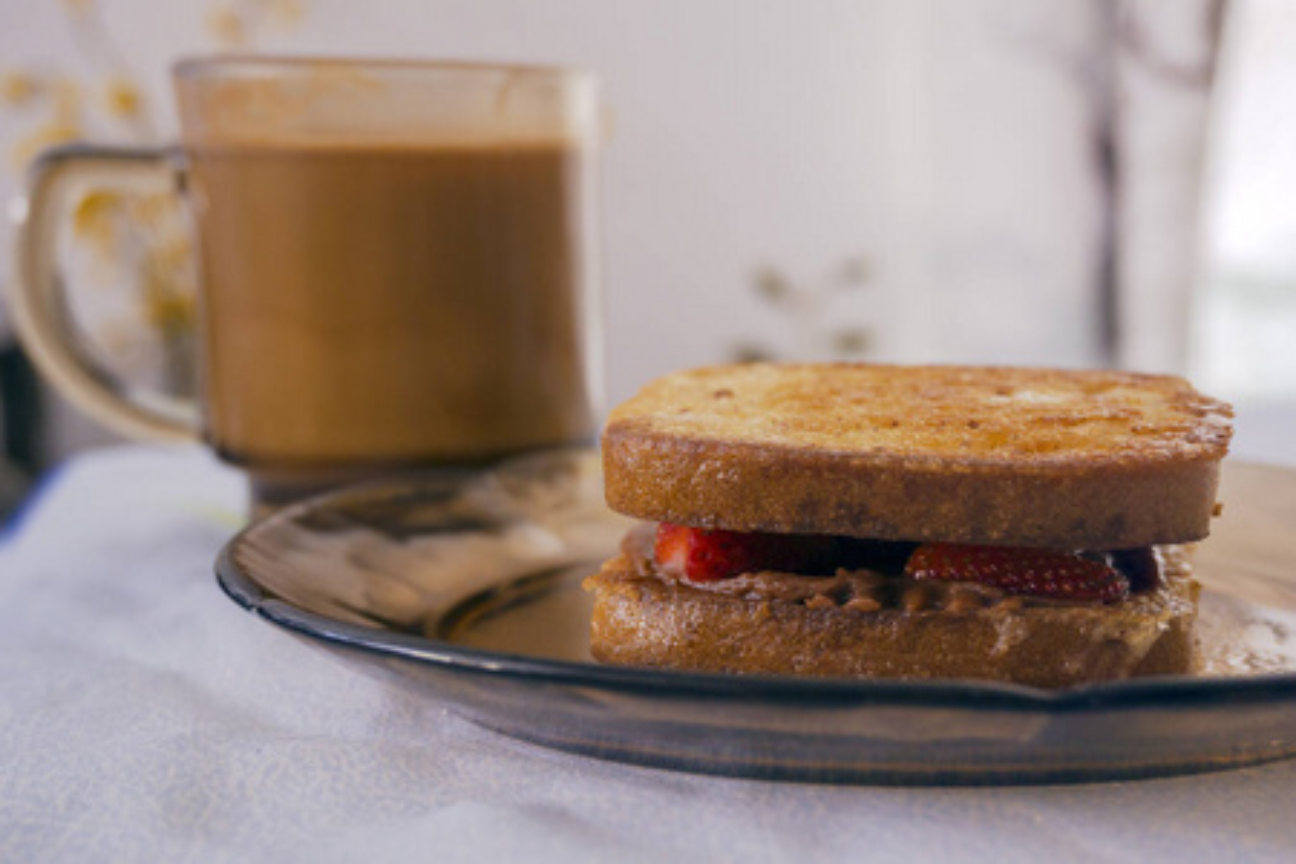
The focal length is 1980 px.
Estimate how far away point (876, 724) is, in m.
0.280
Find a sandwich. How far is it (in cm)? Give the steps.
Location: (908, 519)
Edge pixels: (614, 508), (1213, 514)
Apparent size = √((1213 − 614)² + (514 − 508)²) = 599 px
Real size ≈ 10.2 cm
Distance = focal length × real size / apparent size = 1980 × 10.2 / 599 = 33.7 cm
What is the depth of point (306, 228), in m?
0.455
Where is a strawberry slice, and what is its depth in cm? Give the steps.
Location: (1020, 571)
Edge pixels: (911, 557), (1127, 586)
Apparent size = √((1127 − 911)² + (586 − 557)²) = 218 px
Real size ≈ 3.7 cm
Distance = focal length × real size / apparent size = 1980 × 3.7 / 218 = 33.6 cm
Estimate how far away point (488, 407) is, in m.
0.469
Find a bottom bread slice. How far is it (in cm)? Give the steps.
Location: (897, 635)
Edge pixels: (591, 629), (1190, 640)
Apparent size = √((1190 − 591)² + (640 − 629)²) = 599 px
Real size ≈ 10.1 cm
Distance = focal length × real size / apparent size = 1980 × 10.1 / 599 = 33.4 cm
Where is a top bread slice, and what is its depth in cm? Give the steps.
Location: (920, 456)
Edge pixels: (603, 444), (1219, 462)
Apparent size = √((1219 − 603)² + (462 − 444)²) = 616 px
Real size ≈ 10.7 cm
Distance = focal length × real size / apparent size = 1980 × 10.7 / 616 = 34.4 cm
